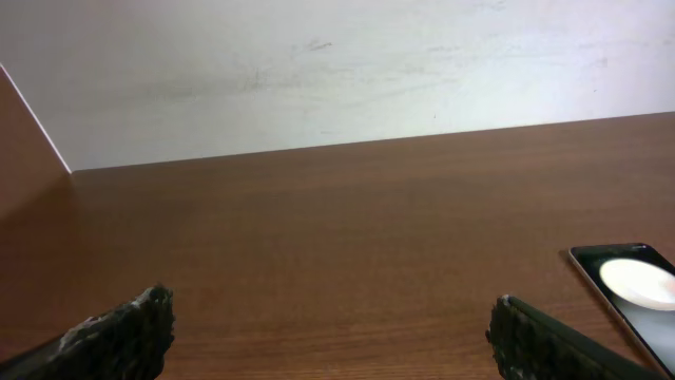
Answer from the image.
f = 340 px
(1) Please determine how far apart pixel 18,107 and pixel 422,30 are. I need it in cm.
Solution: ~69.1 cm
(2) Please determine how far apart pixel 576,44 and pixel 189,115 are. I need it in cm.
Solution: ~64.7 cm
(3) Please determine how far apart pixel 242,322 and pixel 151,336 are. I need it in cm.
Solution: ~24.1 cm
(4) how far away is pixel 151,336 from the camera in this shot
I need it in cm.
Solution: ~8.4 cm
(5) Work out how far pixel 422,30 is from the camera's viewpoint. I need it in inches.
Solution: ~20.7 in
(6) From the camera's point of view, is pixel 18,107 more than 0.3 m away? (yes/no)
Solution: yes
